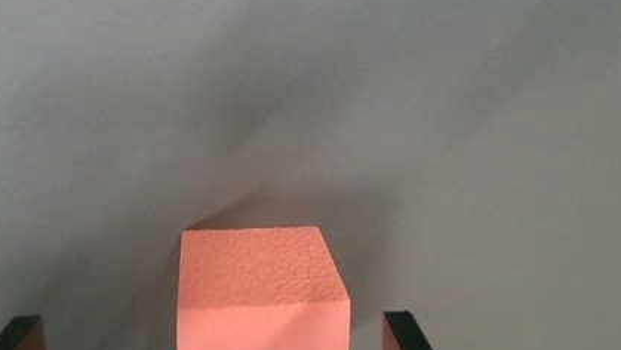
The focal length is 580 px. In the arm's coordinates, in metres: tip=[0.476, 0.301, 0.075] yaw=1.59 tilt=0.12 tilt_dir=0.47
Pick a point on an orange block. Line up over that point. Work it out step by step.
Orange block: at (261, 294)
Where the gripper would land: (216, 288)
Gap right in the image ~ 0.015 m
Gap up in the image ~ -0.004 m
Image right, in the arm's axes = (cos(yaw), sin(yaw)) = (cos(1.59), sin(1.59)) = (-0.019, 1.000)
Image up, in the arm's axes = (-sin(yaw), cos(yaw)) = (-1.000, -0.019)
Move = gap right * image right + gap up * image up = 0.015 * (-0.019, 1.000) + (-0.004) * (-1.000, -0.019) = (0.004, 0.015) m
New position = tip + move = (0.476, 0.301) + (0.004, 0.015) = (0.480, 0.316) m
Length of the move = sqrt(0.004**2 + 0.015**2) = 0.016 m
Lined up already (within 0.02 m)? 0.016 < 0.02, so yes
